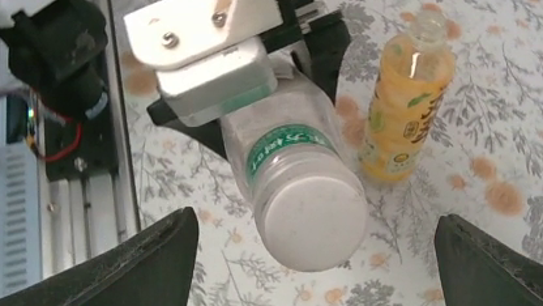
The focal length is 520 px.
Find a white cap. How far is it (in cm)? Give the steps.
Location: (311, 204)
Endpoints: (291, 165), (335, 265)
Apparent size = sqrt((335 - 291)^2 + (265 - 165)^2) = 109 px
True size: about 4.0 cm
Depth = focal length * true size / apparent size = 520 * 4.0 / 109 = 19.1 cm
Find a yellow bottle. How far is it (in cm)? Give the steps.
Location: (418, 60)
Endpoints: (375, 88), (439, 103)
Apparent size = sqrt((439 - 375)^2 + (103 - 88)^2) = 66 px
True size: about 5.6 cm
Depth = focal length * true size / apparent size = 520 * 5.6 / 66 = 44.1 cm
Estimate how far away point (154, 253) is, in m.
0.112
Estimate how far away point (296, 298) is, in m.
0.483
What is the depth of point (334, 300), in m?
0.486
